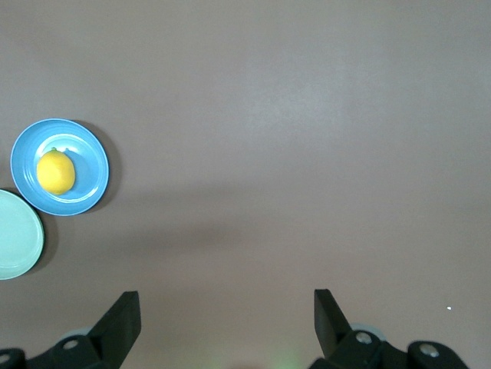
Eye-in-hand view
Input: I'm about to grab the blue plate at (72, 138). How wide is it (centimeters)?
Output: 19.9
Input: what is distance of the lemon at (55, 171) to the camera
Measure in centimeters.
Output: 56.5
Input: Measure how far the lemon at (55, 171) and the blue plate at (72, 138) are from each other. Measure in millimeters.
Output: 79
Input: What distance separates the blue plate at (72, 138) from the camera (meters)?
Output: 0.603
